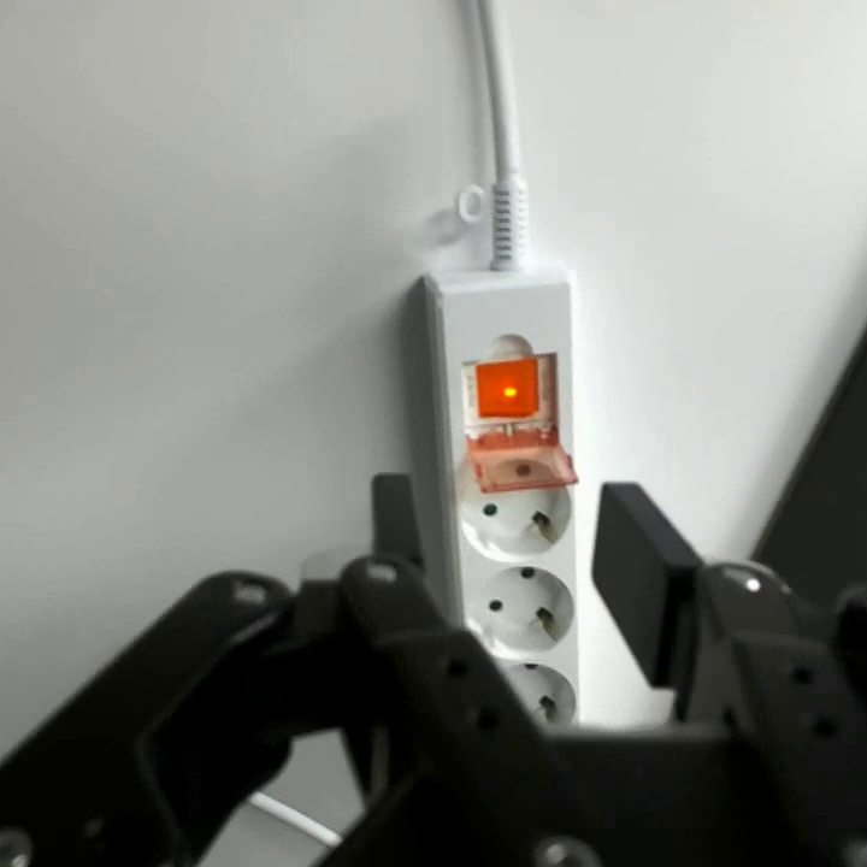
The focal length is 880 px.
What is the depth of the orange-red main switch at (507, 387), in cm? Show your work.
Actual span ≈ 2.3 cm
Endpoints: (477, 387), (538, 387)
Apparent span = 538 − 477 = 61 px
Distance = focal length × actual span ÷ apparent span = 880 × 2.3 ÷ 61 = 33.2 cm
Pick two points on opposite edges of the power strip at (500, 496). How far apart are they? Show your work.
Actual span ≈ 5.2 cm
Endpoints: (439, 498), (572, 495)
Apparent span = √((572 − 439)² + (498 − 495)²) = 133 px
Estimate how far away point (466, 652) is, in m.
0.100
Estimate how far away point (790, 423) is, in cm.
36.2
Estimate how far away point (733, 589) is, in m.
0.125
